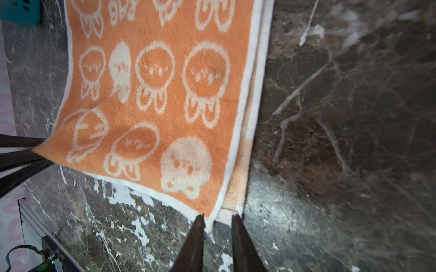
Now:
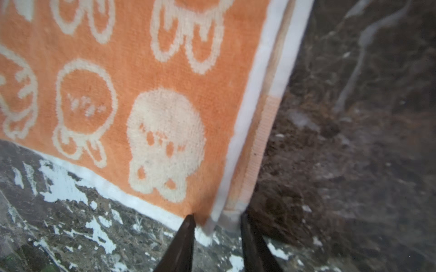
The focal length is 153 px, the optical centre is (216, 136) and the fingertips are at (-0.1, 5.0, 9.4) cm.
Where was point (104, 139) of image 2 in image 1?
[144, 163]
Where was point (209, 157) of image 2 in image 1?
[214, 175]
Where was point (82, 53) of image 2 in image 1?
[147, 119]
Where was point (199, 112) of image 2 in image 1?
[208, 148]
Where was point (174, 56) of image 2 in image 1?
[196, 119]
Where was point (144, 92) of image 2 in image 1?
[179, 138]
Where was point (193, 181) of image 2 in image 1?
[204, 188]
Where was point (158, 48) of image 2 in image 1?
[188, 116]
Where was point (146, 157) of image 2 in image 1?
[172, 176]
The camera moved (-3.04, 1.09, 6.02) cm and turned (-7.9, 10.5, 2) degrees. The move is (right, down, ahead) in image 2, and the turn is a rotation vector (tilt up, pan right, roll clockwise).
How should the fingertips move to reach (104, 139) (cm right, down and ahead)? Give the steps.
Same point in image 1: (144, 163)
Lens distortion: small
Without the rotation = (144, 163) rotated by (7.9, -10.5, -2) degrees = (108, 147)
Parallax in y = 147 - 139 = 8 px, too small to triangulate
Depth ≈ 10.1 cm
Right of the camera = (x - centre x) · depth / focal length = (104 - 216) · 10.1 / 153 = -7.4 cm
Down from the camera = (y - centre y) · depth / focal length = (139 - 136) · 10.1 / 153 = 0.2 cm
Offset = (right, down, depth) - fingertips = (-7.4, 0.2, 10.1) - (-0.1, 5.0, 9.4) = (-7.3, -4.8, 0.7) cm
Between the fingers? no
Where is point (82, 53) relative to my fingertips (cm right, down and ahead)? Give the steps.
Same point in image 1: (147, 119)
Lens distortion: small
Without the rotation = (147, 119) rotated by (7.9, -10.5, -2) degrees = (106, 97)
Parallax in y = 97 - 53 = 44 px
Pixels from centre = 97 - 136 = -39 px
Depth = (focal length · move down - pixels from centre · move ahead) / parallax = (153 · 1.09 - (-39) · 6.02) / 44 = (166.77 - (-234.78)) / 44 = 401.55 / 44 = 9.1 cm
Right of the camera ≈ -8.1 cm
Down from the camera ≈ -4.7 cm
Offset = (right, down, depth) - fingertips = (-8.1, -4.7, 9.1) - (-0.1, 5.0, 9.4) = (-8.0, -9.7, -0.3) cm
Between the fingers? no
